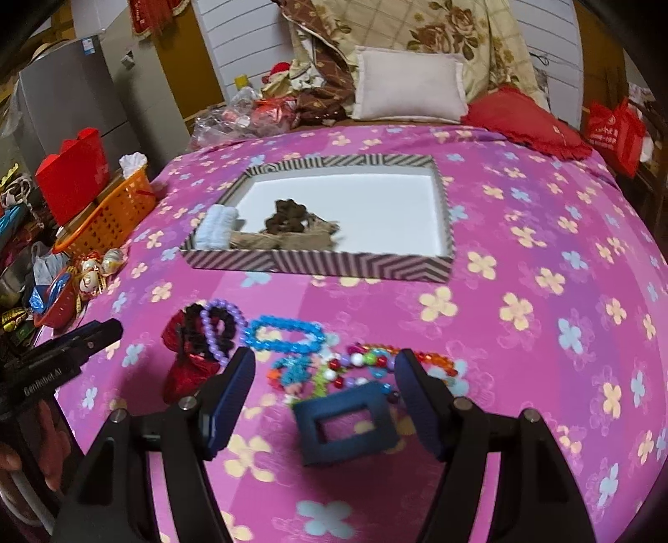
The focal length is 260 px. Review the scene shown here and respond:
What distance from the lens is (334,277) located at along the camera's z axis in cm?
26.4

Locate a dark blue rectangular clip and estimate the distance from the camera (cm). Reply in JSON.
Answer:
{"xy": [347, 422], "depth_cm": 17.0}

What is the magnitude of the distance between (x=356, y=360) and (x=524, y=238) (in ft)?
0.858

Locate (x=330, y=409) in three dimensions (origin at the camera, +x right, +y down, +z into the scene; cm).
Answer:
(0.5, 8.2, 15.6)

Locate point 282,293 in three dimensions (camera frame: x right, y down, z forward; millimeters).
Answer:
(-41, 9, 264)

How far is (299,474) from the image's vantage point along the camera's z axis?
14.9cm

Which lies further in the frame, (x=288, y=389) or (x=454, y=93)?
(x=454, y=93)

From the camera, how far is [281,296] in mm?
262

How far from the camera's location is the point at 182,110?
1052mm

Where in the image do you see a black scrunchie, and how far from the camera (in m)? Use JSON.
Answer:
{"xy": [196, 326], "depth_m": 0.237}

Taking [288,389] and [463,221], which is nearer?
[288,389]

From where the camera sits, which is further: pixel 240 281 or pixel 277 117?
pixel 277 117

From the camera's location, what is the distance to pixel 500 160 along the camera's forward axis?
1.228 ft

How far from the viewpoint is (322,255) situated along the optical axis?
0.788 feet

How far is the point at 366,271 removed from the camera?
9.59 inches

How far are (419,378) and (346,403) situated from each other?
0.086 m

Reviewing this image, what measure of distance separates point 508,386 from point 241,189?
18.39 inches

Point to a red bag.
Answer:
(75, 176)

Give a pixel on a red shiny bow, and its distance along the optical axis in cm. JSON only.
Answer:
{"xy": [188, 372], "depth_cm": 20.4}

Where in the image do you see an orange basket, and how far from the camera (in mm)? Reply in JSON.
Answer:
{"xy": [113, 213], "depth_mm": 433}

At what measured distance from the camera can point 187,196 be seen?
1.696 feet

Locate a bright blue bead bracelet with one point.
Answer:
(284, 334)
